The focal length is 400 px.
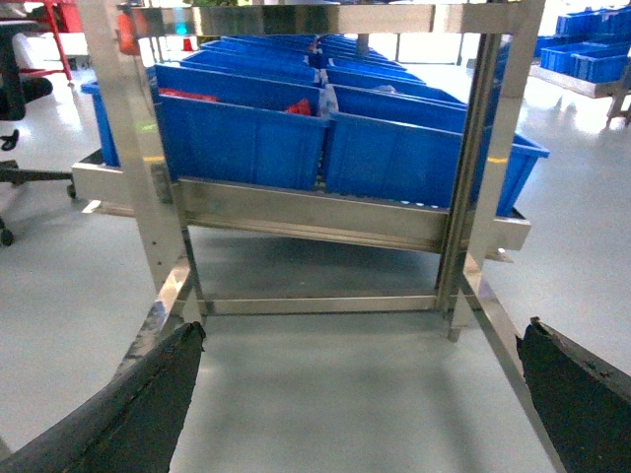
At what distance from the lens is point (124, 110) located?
0.664 m

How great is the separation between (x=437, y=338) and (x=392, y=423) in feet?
0.839

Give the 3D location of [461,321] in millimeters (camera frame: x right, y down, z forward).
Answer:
(305, 166, 852)

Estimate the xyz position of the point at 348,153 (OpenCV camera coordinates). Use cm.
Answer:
(5.8, -19.5, 83.2)

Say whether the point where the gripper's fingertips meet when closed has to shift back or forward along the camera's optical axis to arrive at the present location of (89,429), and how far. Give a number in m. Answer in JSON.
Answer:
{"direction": "back", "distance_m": 0.034}

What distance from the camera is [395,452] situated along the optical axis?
673 millimetres

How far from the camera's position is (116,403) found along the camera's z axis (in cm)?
7.3

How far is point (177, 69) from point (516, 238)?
3.073 feet

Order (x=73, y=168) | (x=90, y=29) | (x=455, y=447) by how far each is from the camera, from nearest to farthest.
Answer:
1. (x=90, y=29)
2. (x=455, y=447)
3. (x=73, y=168)

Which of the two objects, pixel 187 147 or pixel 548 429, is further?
pixel 187 147

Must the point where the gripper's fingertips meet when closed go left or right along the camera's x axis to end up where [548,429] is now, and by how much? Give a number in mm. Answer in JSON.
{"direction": "right", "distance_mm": 43}

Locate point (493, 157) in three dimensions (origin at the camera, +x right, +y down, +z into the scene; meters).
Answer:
(0.294, -0.151, 0.670)

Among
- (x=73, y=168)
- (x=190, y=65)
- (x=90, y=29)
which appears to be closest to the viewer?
(x=90, y=29)

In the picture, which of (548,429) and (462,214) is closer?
(548,429)

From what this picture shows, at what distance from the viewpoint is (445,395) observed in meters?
0.773

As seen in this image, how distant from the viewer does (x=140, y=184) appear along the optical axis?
29.08 inches

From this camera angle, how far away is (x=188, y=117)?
77.4cm

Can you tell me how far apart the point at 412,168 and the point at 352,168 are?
13.3 cm

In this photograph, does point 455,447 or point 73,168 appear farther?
point 73,168

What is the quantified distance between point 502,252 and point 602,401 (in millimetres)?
923

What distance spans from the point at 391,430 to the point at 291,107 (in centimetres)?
80.6

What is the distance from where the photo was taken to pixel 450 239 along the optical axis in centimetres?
83.2

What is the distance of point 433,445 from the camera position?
2.245 feet

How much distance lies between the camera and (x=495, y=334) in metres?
0.646

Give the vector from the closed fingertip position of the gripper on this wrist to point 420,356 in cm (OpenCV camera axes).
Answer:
(20.8, 21.9, 75.7)

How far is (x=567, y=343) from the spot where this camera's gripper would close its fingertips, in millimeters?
48

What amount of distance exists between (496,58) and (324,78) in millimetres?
734
